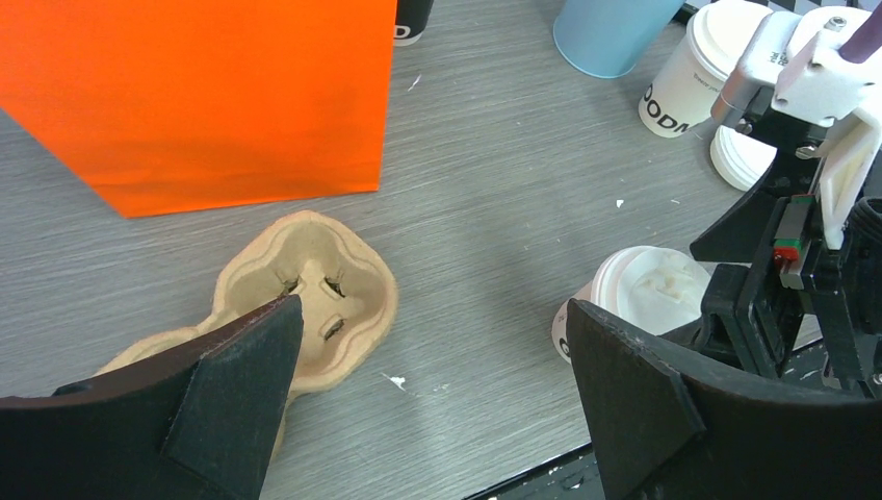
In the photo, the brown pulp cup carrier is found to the left of the gripper.
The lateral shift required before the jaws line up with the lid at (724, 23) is 25.3 cm right.
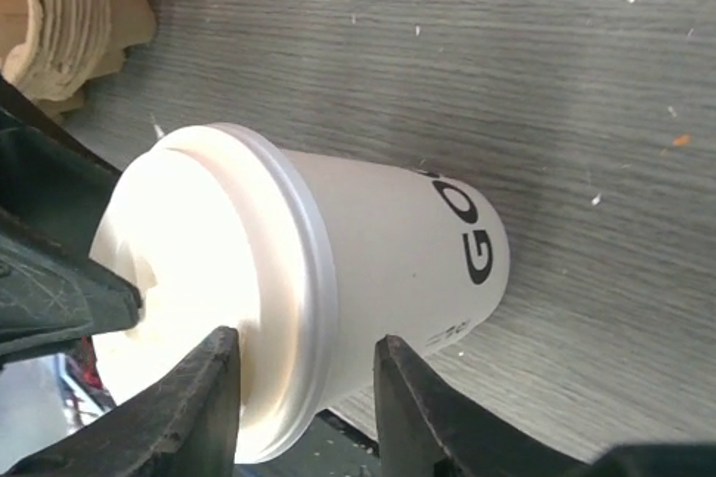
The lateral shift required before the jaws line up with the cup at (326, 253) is 0.4 cm right.
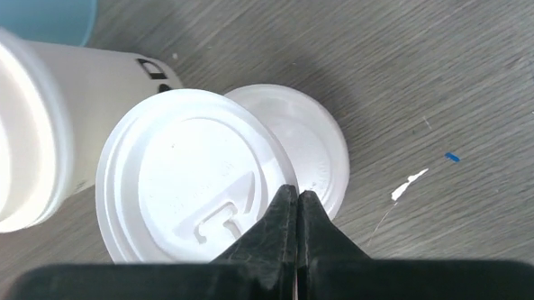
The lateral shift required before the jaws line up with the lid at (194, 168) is 4.3 cm left.
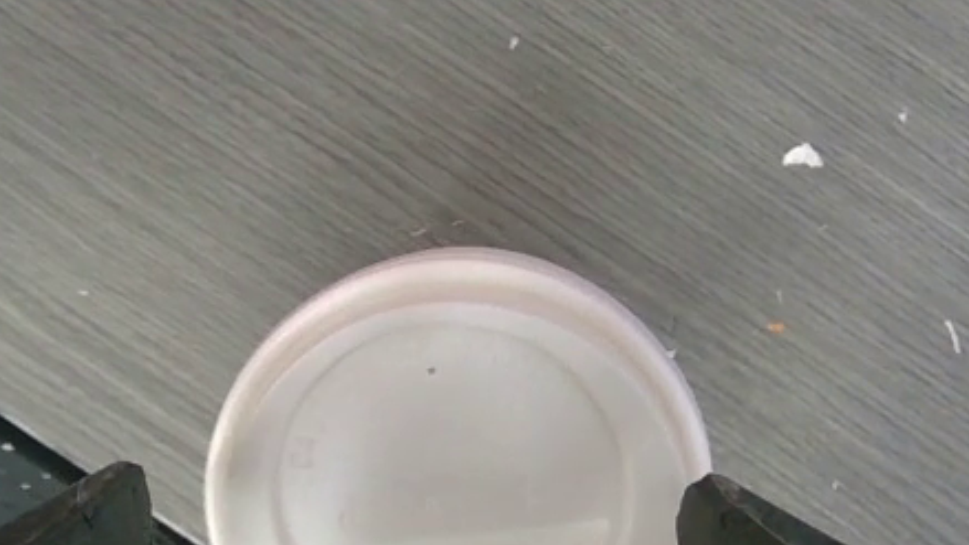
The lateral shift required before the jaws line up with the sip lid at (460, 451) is 0.8 cm right.
